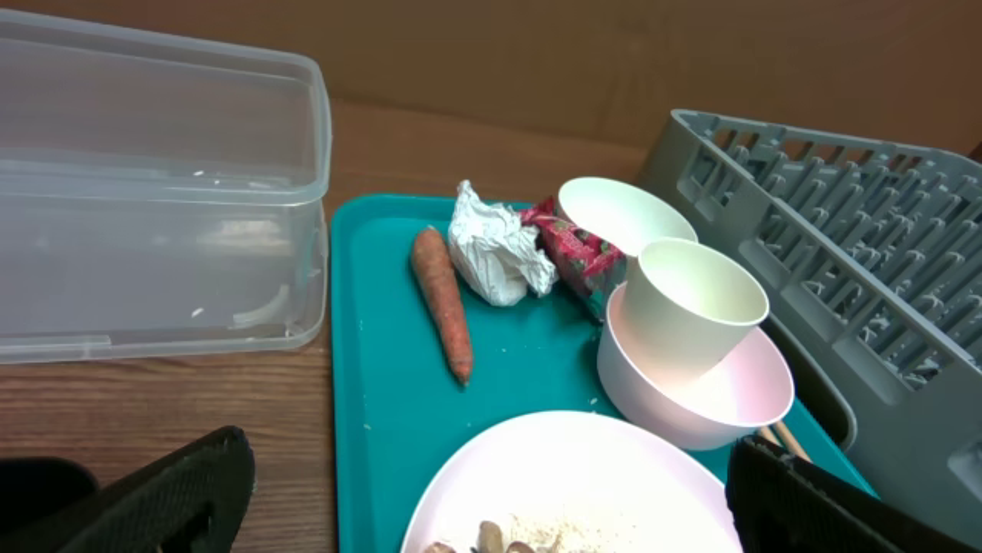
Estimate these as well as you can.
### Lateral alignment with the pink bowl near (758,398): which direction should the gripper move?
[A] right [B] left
[A]

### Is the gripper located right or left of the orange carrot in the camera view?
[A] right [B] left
[A]

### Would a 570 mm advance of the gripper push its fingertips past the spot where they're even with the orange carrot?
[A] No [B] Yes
[B]

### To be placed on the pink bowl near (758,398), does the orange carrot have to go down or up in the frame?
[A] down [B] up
[A]

